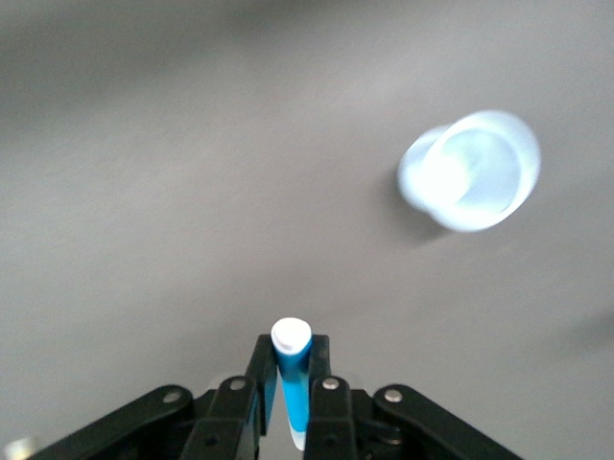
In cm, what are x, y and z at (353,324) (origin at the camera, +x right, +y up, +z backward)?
(5.1, -10.7, -42.8)

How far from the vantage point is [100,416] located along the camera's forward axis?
453mm

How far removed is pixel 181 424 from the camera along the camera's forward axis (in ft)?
0.349

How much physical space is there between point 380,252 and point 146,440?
0.338 metres

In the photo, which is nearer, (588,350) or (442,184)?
(442,184)

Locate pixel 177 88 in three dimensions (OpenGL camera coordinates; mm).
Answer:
(-135, 146, -378)

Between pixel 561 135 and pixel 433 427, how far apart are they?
1.331 feet

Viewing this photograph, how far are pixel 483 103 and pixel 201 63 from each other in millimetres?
291

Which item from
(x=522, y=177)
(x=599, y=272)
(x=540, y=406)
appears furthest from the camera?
(x=540, y=406)

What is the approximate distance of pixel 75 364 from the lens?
439 millimetres

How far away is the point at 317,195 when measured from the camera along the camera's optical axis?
399mm

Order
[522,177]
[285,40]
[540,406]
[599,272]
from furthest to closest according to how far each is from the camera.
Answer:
1. [540,406]
2. [599,272]
3. [285,40]
4. [522,177]

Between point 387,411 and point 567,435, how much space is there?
19.98 inches

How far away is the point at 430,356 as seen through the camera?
17.16 inches

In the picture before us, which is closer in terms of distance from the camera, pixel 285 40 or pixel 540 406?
pixel 285 40

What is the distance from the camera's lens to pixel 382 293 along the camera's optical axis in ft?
1.380

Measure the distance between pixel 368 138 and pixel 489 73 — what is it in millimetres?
139

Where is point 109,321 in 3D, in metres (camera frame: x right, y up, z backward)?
(-0.232, -0.105, -0.429)

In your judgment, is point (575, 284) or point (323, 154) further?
point (575, 284)

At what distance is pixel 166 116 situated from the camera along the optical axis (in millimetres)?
383

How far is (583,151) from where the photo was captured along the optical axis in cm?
39.1

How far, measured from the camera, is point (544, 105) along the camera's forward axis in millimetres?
382

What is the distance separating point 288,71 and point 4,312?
42.1 cm
